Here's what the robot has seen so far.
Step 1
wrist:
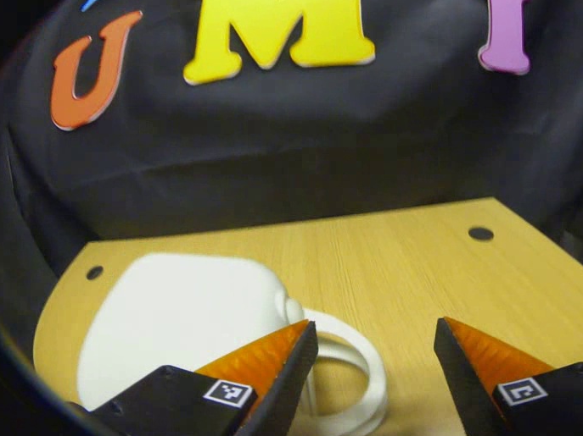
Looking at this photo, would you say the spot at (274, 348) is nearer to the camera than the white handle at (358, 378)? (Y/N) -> Y.
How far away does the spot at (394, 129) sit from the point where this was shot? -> 43.5 cm.
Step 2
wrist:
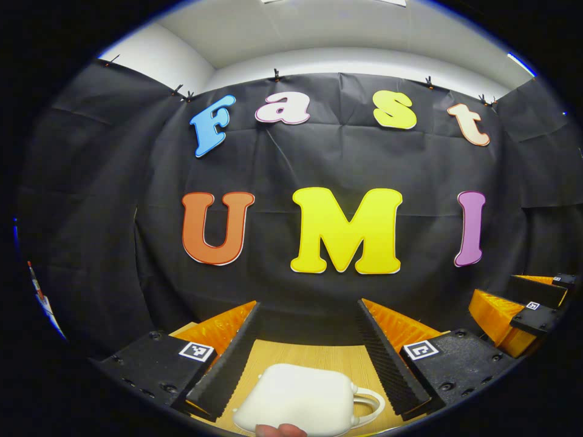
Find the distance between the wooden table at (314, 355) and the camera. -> 47.2 cm.
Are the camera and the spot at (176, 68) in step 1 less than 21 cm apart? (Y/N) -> N.
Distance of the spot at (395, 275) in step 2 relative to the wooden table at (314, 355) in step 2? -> 39.0 cm.
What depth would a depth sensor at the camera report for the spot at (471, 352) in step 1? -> 8.4 cm.
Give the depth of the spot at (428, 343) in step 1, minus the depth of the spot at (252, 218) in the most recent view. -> -34.8 cm.
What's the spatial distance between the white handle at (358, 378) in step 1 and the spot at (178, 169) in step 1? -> 48.3 cm.
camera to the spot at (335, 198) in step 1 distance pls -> 52.0 cm.
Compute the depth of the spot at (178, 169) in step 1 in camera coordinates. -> 49.4 cm.
